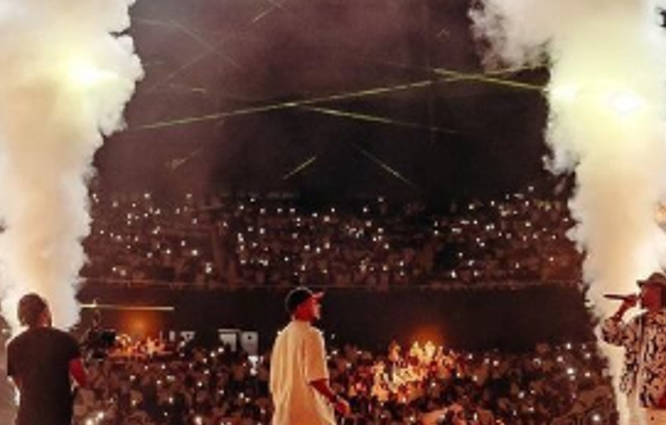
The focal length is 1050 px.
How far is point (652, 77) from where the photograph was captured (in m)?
13.0

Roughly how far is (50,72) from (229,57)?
1457 centimetres

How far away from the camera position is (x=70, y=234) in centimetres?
1152

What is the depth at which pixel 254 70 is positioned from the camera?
26416 millimetres

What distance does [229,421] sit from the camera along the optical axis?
18.4 m

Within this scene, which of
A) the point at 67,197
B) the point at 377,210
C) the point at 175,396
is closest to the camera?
the point at 67,197

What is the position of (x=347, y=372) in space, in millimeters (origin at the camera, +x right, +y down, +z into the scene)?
(297, 3037, 20702)

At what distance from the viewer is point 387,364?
22151mm

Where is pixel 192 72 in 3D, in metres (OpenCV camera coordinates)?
(-3.52, -3.53, 26.19)

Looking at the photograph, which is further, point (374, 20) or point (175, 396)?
point (374, 20)

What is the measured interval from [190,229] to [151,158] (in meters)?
3.10

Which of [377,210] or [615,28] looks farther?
[377,210]

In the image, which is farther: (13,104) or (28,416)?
(13,104)

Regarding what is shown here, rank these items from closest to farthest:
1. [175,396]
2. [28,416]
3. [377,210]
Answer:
[28,416]
[175,396]
[377,210]

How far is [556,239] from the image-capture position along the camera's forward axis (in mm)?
22682

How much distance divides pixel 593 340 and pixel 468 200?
17.4 feet

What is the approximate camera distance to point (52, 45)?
11975mm

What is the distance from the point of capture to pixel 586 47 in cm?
1303

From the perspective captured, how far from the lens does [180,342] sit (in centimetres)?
2236

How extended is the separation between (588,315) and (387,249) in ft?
15.6

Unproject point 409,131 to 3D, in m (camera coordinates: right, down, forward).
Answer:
(1.93, -2.06, 26.32)

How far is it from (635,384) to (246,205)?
60.6 feet

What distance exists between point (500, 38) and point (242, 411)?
11647mm
